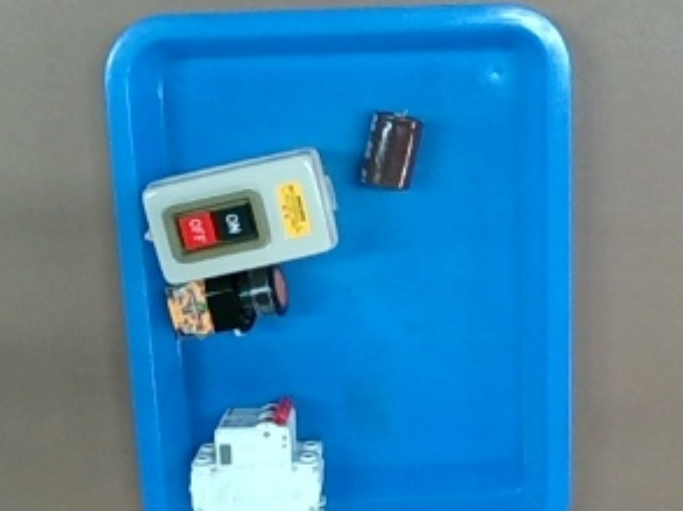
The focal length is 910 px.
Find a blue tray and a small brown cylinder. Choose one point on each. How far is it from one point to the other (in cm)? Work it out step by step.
Blue tray: pixel (420, 351), depth ≈ 57.2 cm
Small brown cylinder: pixel (395, 136), depth ≈ 52.2 cm
Offset in the image plane ≈ 13.0 cm
Depth offset = 57.2 - 52.2 = 5.0 cm
Distance = sqrt(offset in the image plane^2 + depth offset^2) = sqrt(13.0^2 + 5.0^2) = 13.9 cm
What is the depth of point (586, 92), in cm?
54.2
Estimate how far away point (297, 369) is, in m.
0.572
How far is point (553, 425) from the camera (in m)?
0.551
